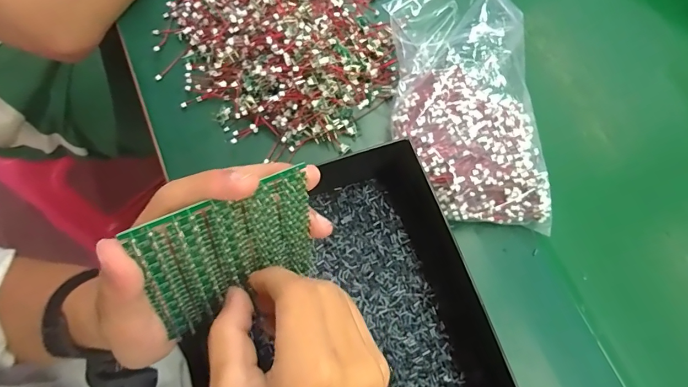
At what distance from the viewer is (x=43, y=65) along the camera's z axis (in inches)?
21.92

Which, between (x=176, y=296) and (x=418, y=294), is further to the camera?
(x=418, y=294)

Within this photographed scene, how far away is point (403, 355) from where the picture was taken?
304 millimetres

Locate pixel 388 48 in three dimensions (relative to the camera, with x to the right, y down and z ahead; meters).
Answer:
(0.047, -0.154, 0.444)

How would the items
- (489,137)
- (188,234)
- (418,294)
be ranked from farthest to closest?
(489,137) → (418,294) → (188,234)

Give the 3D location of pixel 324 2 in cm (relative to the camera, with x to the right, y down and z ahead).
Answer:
(-2.0, -19.5, 42.8)

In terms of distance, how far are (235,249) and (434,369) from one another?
18.2 cm

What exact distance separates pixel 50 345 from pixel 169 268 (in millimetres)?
154

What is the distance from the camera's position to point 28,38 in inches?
16.15

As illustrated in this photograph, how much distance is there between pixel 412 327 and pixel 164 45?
378mm

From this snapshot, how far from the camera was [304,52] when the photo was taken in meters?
0.40

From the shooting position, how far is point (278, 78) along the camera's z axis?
0.41m

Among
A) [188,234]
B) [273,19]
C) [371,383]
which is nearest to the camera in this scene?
[371,383]

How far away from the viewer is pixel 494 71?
35.8 cm

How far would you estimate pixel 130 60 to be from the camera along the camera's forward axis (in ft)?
1.46

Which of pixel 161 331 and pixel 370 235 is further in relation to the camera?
pixel 370 235

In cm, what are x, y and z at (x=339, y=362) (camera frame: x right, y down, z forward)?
(-0.2, 6.7, 16.6)

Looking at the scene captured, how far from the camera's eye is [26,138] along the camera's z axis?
0.61m

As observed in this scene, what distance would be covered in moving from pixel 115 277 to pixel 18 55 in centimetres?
55.3

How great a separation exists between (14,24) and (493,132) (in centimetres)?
45.5

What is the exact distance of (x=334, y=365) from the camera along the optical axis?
0.16 m

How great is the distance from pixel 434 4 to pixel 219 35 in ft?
0.71

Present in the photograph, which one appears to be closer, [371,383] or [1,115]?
[371,383]
